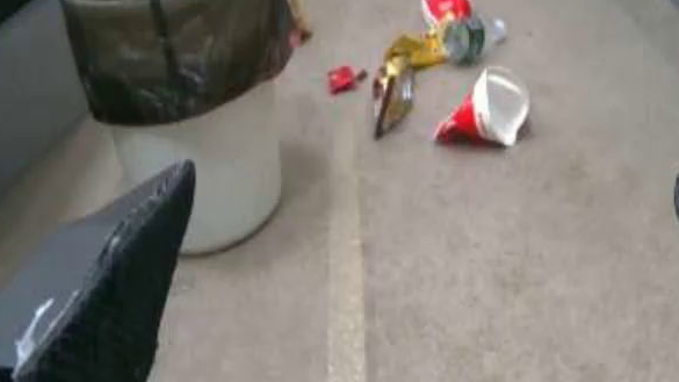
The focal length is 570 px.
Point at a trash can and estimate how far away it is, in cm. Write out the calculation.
Position in the image: (177, 15)
Edge pixels: (95, 118), (286, 62)
Apparent span = √((286 − 95)² + (118 − 62)²) = 199 px
True span ≈ 22.4 cm
Distance = focal length × true span ÷ apparent span = 570 × 22.4 ÷ 199 = 64.2 cm
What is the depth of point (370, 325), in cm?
60.7
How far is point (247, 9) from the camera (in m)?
0.640
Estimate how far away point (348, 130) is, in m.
0.922
